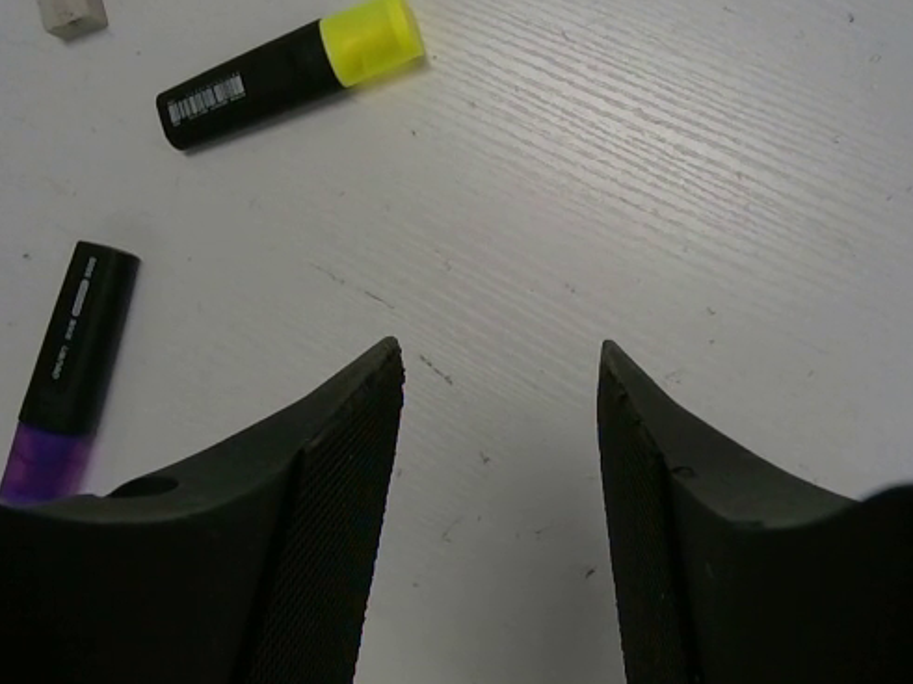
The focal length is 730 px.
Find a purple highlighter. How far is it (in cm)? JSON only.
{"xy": [71, 376], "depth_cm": 27.5}
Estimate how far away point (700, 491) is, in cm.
7.5
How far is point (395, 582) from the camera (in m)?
0.268
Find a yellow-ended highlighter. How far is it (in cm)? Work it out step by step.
Pixel: (331, 54)
Opposite edges: (162, 122), (414, 22)
Span in pixels = sqrt((414 - 162)**2 + (122 - 22)**2) = 271 px
Actual span ~ 10.5 cm
Distance = focal length * actual span / span in pixels = 730 * 10.5 / 271 = 28.3 cm
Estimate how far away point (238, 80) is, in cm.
26.9
